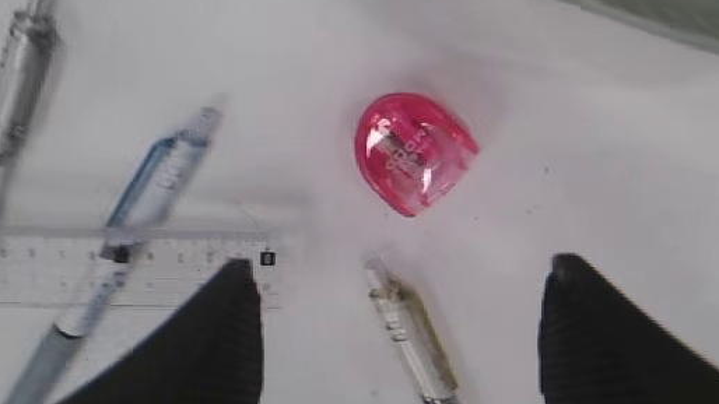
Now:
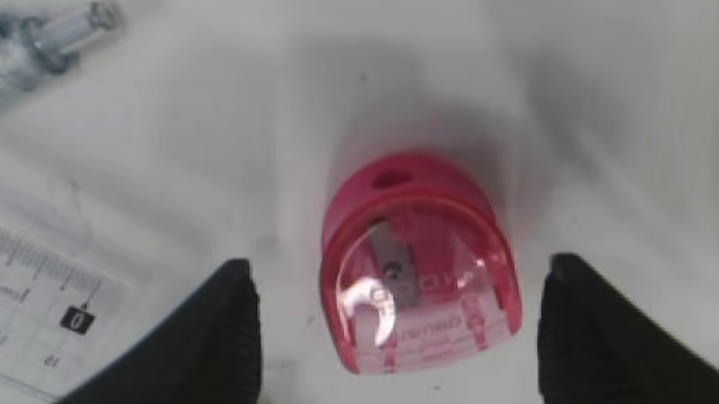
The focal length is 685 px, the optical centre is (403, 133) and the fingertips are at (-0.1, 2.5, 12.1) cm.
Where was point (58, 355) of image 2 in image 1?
[267, 282]
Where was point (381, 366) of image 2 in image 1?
[422, 206]
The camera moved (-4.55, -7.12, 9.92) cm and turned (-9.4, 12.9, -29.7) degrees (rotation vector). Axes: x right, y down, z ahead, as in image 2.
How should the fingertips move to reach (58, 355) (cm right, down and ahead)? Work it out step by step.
Same point in image 1: (267, 282)
Lens distortion: small
With the camera's turn undone = (267, 282) rotated by (9.4, -12.9, 29.7) degrees = (73, 46)
Shift in y = 46 − 355 = -309 px
Pixels from centre = 46 − 133 = -87 px
Depth = (focal length × move down − pixels from centre × move ahead) / shift = (685 × (-7.12) − (-87) × 9.92) / (-309) = (-4877.2 − (-863.04)) / (-309) = -4014.16 / (-309) = 13.0 cm
Right of the camera = (x − centre x) × depth / focal length = (58 − 403) × 13.0 / 685 = -6.5 cm
Down from the camera = (y − centre y) × depth / focal length = (355 − 133) × 13.0 / 685 = 4.2 cm
From the fingertips = (right, down, depth) − fingertips = (-6.5, 4.2, 13.0) − (-0.1, 2.5, 12.1) = (-6.4, 1.7, 0.9) cm
Would closing now pinch that exact spot? no
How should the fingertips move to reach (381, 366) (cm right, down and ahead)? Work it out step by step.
Same point in image 1: (422, 206)
Lens distortion: small
With the camera's turn undone = (422, 206) rotated by (9.4, -12.9, 29.7) degrees = (262, 58)
Shift in y = 58 − 366 = -308 px
Pixels from centre = 58 − 133 = -75 px
Depth = (focal length × move down − pixels from centre × move ahead) / shift = (685 × (-7.12) − (-75) × 9.92) / (-308) = (-4877.2 − (-744)) / (-308) = -4133.2 / (-308) = 13.4 cm
Right of the camera = (x − centre x) × depth / focal length = (381 − 403) × 13.4 / 685 = -0.4 cm
Down from the camera = (y − centre y) × depth / focal length = (366 − 133) × 13.4 / 685 = 4.6 cm
From the fingertips = (right, down, depth) − fingertips = (-0.4, 4.6, 13.4) − (-0.1, 2.5, 12.1) = (-0.3, 2.1, 1.3) cm
Would closing now pinch that exact spot? no
